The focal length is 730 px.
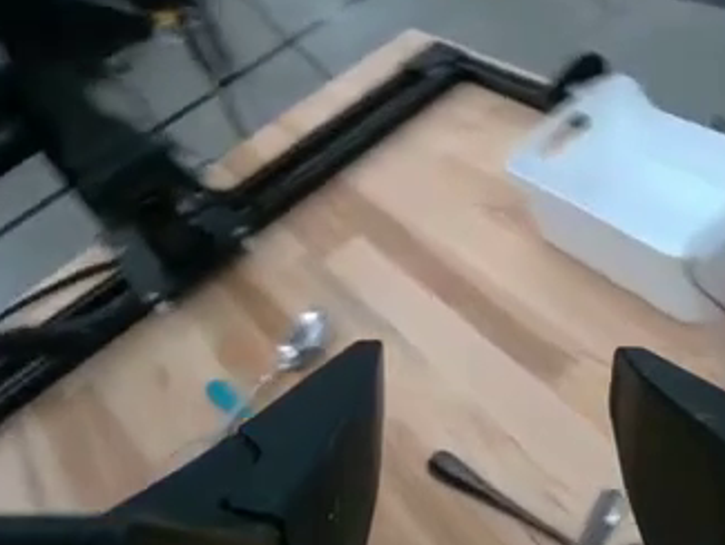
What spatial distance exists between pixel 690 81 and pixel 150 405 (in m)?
1.942

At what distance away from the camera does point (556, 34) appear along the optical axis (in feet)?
8.222

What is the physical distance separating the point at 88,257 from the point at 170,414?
0.964 feet

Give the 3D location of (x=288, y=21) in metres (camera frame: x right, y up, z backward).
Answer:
(-0.331, 1.153, -3.348)

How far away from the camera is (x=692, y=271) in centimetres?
43.0

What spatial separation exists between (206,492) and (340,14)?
11.207 ft

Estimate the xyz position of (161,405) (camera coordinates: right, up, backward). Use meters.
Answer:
(-0.173, -0.116, -0.658)

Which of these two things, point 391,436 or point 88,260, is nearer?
point 391,436

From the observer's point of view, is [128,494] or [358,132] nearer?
[128,494]

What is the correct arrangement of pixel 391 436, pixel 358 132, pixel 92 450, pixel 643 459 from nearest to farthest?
pixel 643 459, pixel 391 436, pixel 92 450, pixel 358 132

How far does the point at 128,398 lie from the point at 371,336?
23.6cm

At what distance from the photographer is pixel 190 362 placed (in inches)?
26.85

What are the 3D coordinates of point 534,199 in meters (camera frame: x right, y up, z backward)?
(0.136, 0.057, -0.563)

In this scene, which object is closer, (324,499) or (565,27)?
(324,499)

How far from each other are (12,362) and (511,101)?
0.572 metres

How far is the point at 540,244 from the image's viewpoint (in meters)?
0.609

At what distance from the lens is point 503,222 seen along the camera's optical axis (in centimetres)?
64.6

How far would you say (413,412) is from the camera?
546 millimetres

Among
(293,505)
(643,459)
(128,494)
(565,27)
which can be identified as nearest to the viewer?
(293,505)

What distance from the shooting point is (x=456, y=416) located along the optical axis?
0.528m

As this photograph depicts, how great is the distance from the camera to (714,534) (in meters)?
0.072

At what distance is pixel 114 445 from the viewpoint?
64.6 cm

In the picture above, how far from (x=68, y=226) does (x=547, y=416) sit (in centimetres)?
242.9
